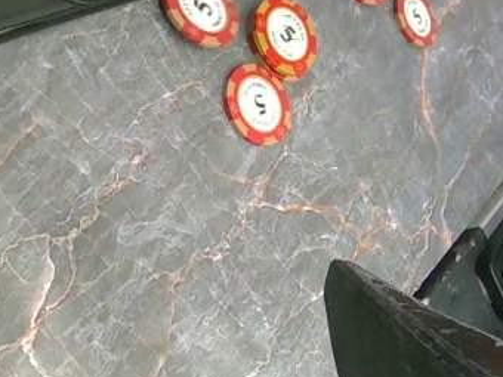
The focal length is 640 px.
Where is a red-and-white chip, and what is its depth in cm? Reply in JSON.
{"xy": [259, 107], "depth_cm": 30.1}
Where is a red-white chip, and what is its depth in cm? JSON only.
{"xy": [416, 15], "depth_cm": 39.4}
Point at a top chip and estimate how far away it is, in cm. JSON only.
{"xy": [197, 5], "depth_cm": 29.0}
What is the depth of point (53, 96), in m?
0.244
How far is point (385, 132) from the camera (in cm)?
35.9
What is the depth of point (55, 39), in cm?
24.9
